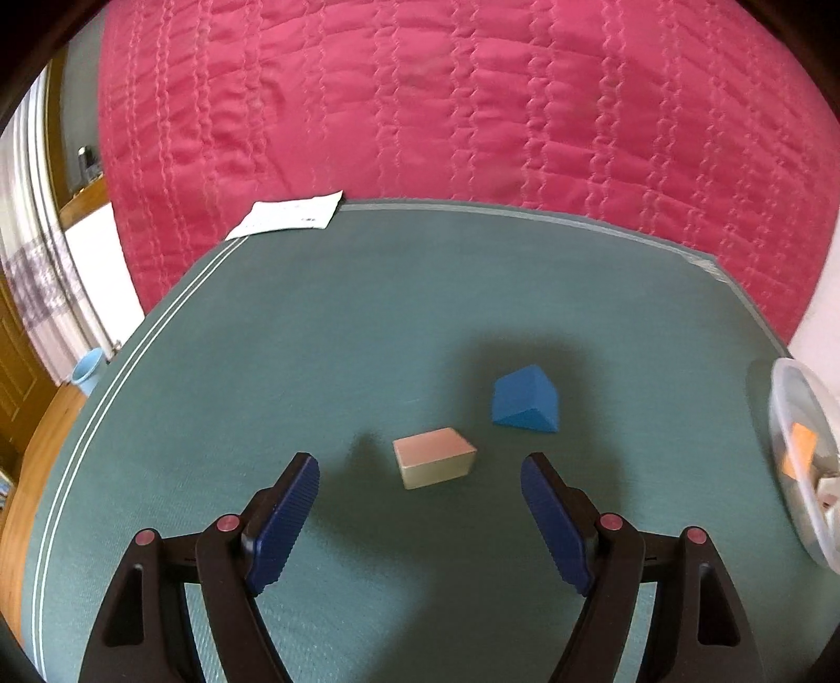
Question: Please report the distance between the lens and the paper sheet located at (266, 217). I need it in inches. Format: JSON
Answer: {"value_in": 14.7}

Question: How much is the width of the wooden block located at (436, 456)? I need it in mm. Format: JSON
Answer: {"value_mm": 23}

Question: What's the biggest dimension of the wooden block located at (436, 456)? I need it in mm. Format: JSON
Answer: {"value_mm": 33}

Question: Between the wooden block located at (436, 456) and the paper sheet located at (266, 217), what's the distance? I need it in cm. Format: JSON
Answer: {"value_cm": 40.8}

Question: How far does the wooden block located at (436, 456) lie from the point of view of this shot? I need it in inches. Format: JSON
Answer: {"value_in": 5.3}

